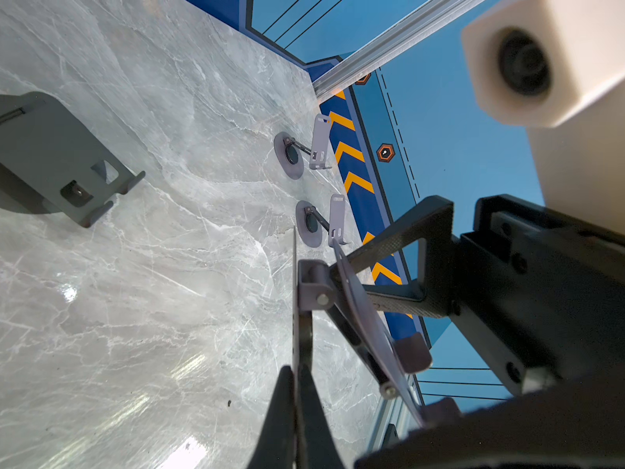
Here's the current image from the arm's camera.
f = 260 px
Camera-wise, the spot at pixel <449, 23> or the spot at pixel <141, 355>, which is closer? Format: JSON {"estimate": "spot at pixel <141, 355>"}
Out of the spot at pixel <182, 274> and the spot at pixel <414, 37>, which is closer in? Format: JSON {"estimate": "spot at pixel <182, 274>"}
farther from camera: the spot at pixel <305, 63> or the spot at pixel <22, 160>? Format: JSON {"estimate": "spot at pixel <305, 63>"}
